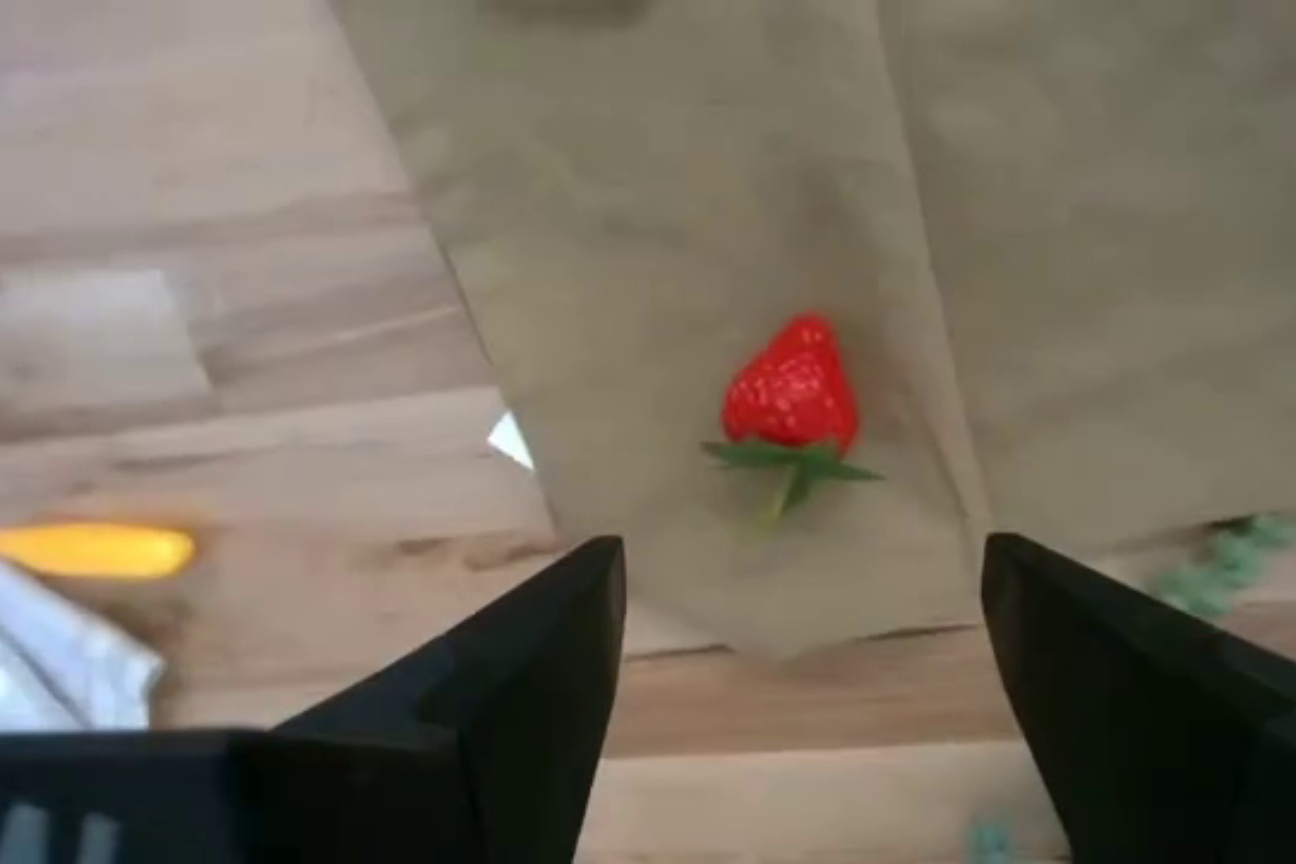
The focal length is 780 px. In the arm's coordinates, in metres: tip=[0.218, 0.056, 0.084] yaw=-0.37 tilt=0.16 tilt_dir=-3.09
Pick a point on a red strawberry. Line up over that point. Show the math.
Red strawberry: pixel (793, 394)
Spot straight below the gripper: (835, 375)
Error right in the picture ≈ -0.008 m
Error up in the picture ≈ -0.003 m
Picture right, in the arm's axes = (cos(yaw), sin(yaw)) = (cos(-0.37), sin(-0.37)) = (0.932, -0.362)
Picture up, in the arm's axes = (-sin(yaw), cos(yaw)) = (0.362, 0.932)
Move = error right × picture right + error up × picture up = -0.008 × (0.932, -0.362) + (-0.003) × (0.362, 0.932) = (-0.009, 0.000) m
Target = tip + move = (0.218, 0.056) + (-0.009, 0.000) = (0.209, 0.056) m
Length of the move = √((-0.009)² + 0.000²) = 0.009 m
Lined up to begin with (within 0.02 m)? 0.009 < 0.02, so yes
